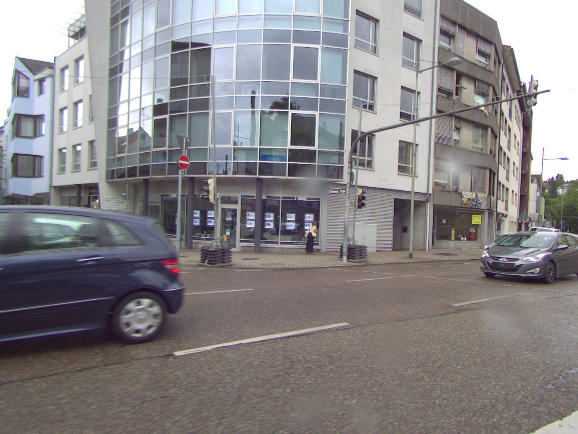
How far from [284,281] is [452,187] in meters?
19.0

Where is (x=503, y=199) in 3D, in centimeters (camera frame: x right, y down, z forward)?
(2178, -171, 3586)

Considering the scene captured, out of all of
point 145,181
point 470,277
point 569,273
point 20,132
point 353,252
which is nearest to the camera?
point 470,277

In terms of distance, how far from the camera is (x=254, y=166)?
1665 cm

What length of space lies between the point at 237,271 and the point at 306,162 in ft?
25.3

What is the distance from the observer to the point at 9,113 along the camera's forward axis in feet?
108

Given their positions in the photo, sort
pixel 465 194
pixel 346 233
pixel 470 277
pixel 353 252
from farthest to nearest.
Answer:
pixel 465 194 > pixel 346 233 > pixel 353 252 > pixel 470 277

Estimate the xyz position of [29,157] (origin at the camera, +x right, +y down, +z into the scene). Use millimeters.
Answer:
(-22732, -5035, 31400)

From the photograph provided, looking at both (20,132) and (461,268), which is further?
(20,132)

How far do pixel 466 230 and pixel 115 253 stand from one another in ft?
103

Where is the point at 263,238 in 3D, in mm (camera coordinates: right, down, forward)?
(-1250, 1021, 17861)

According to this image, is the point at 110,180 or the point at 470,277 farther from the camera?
the point at 110,180

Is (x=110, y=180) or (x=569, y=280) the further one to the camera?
(x=110, y=180)

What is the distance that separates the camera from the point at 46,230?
4.32 metres

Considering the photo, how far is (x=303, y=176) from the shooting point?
16.8 metres

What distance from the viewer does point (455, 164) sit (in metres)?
24.0

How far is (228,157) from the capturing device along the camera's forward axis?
17.0 metres

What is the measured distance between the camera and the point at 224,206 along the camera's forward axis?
2249 cm

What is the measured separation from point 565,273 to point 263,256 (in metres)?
10.6

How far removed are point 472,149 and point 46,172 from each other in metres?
32.8

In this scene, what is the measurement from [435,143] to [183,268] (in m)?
21.3

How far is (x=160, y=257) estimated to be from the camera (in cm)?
442

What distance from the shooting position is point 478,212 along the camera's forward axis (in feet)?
84.3
